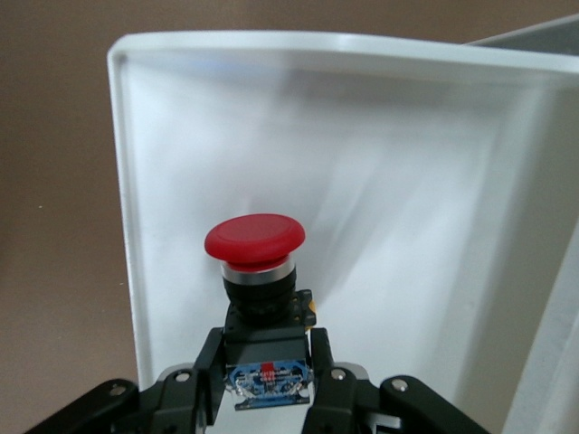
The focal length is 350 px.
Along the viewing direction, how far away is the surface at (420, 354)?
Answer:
Approximately 221 mm
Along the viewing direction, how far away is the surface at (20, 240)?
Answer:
Approximately 300 mm
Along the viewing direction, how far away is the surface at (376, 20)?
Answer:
Approximately 287 mm
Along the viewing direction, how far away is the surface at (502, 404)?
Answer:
Approximately 206 mm
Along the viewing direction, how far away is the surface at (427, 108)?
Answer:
Approximately 144 mm
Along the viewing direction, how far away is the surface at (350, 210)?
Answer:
Approximately 150 mm
